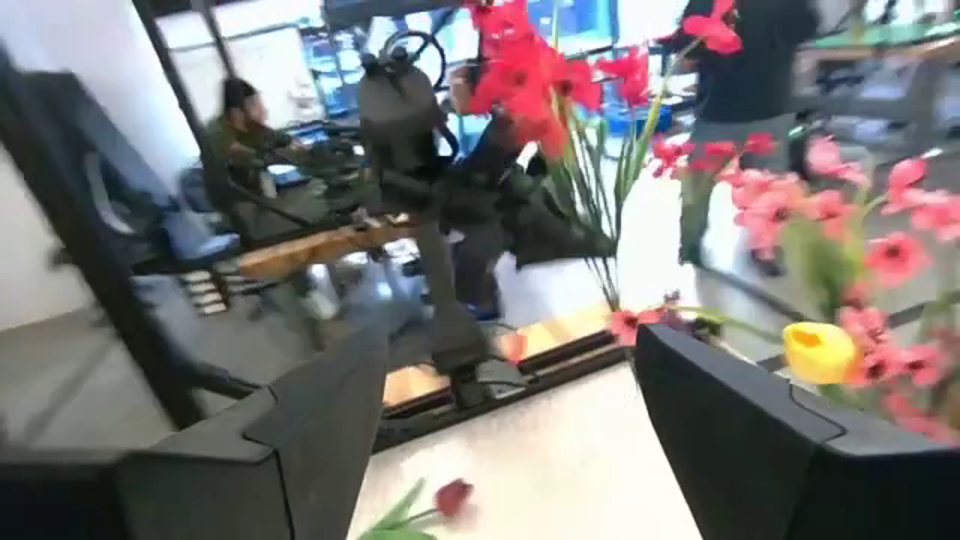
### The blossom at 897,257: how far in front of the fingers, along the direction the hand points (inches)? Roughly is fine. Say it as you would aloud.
eight inches

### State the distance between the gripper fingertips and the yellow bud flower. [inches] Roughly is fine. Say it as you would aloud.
nine inches

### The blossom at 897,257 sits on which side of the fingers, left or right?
right

